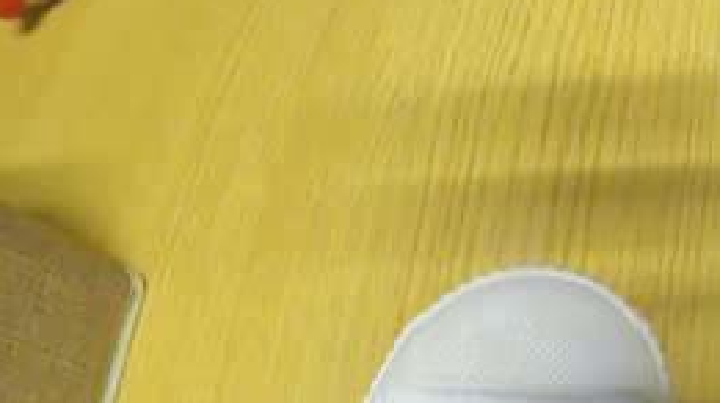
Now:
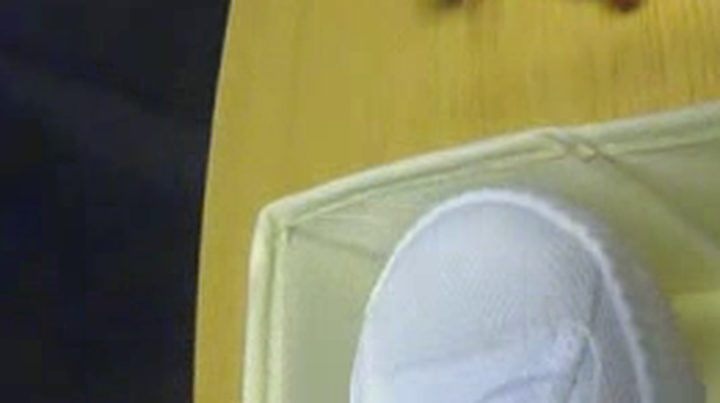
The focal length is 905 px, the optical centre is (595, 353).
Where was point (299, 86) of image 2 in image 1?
out of view
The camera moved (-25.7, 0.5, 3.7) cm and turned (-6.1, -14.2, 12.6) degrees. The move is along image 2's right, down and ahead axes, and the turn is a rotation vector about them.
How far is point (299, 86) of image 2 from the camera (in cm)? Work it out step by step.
In image 1: out of view, so can't triangulate
Depth ≈ 50.3 cm
